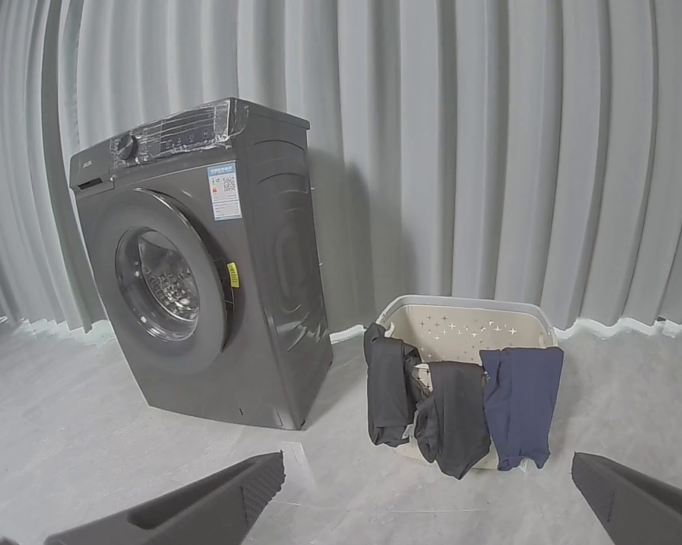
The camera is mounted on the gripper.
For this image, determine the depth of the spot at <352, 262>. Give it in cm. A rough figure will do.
126

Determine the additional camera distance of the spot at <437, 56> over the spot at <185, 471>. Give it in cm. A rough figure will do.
14

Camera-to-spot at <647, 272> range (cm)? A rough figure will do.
90

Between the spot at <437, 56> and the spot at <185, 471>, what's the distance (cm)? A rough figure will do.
144

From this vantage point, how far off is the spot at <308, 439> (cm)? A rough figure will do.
79

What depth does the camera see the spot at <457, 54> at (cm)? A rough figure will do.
90

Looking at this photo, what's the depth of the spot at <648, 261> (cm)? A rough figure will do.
89

